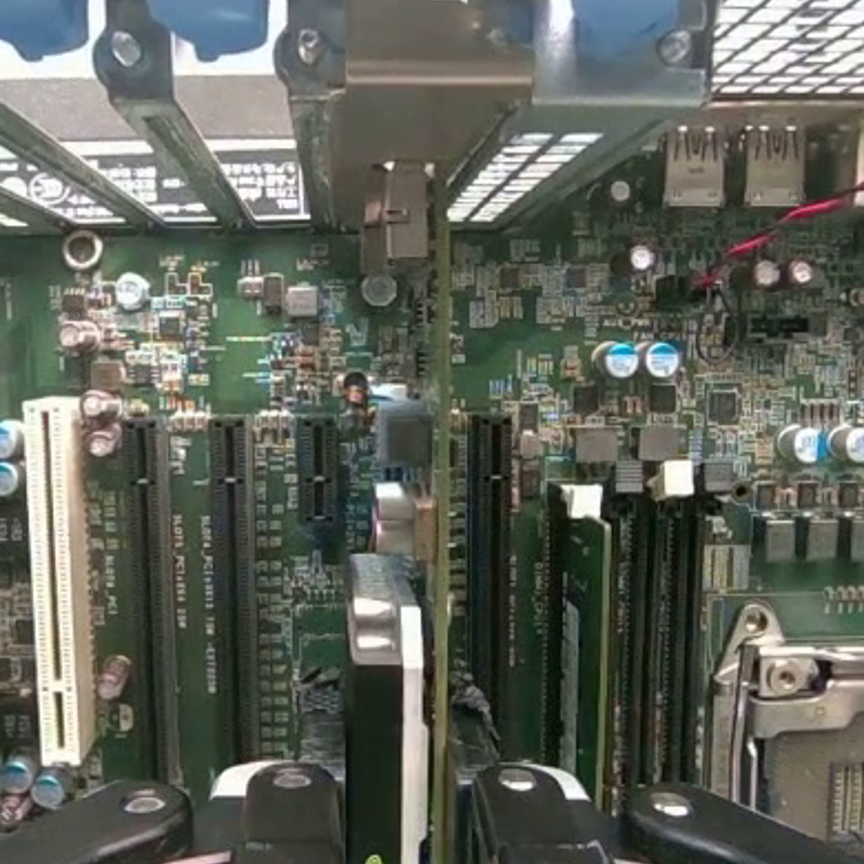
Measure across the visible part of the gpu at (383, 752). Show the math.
True size: about 1.2 cm
Edges: (346, 752), (428, 752)
Apparent size = 428 - 346 = 82 px
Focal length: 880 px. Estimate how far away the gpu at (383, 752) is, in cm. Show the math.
Depth = focal length * true size / apparent size = 880 * 1.2 / 82 = 12.9 cm
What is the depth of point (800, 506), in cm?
21.2
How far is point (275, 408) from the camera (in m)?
0.210
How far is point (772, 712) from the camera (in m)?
0.212
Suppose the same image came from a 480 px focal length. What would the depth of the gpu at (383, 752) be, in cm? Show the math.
Depth = focal length * true size / apparent size = 480 * 1.2 / 82 = 7.0 cm
